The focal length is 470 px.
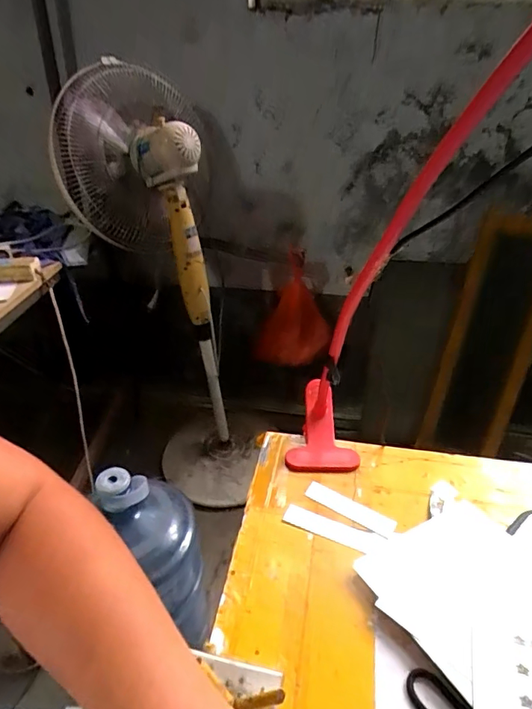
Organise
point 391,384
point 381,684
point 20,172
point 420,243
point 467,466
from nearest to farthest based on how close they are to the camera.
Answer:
point 381,684 → point 467,466 → point 420,243 → point 20,172 → point 391,384

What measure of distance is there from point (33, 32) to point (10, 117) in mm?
249

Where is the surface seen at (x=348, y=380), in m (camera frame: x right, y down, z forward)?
(0.321, 0.100, 1.811)

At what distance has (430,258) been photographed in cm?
130.8

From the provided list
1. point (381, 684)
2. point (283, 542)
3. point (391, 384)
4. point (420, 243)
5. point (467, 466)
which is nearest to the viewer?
point (381, 684)

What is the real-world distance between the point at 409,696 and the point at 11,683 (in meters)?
0.978

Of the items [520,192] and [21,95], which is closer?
[520,192]

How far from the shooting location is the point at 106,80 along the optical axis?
1.056m

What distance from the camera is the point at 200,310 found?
46.90 inches

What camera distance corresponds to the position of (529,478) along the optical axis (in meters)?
0.455

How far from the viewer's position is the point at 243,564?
1.240ft

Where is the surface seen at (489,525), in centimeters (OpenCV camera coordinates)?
(19.1, 14.6, 39.7)

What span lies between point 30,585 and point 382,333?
1.543 meters

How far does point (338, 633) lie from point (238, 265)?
1196 mm

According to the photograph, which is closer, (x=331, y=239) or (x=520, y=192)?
(x=520, y=192)

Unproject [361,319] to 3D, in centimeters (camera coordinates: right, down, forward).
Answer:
(35.1, -13.1, 171.3)

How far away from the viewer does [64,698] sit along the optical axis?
2.983ft

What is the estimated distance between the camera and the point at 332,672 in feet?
1.028

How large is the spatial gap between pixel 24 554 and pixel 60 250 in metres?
0.885

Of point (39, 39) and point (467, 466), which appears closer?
point (467, 466)

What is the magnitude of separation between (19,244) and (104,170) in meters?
0.252

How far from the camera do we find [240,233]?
143.3 cm

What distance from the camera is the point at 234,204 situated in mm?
1401
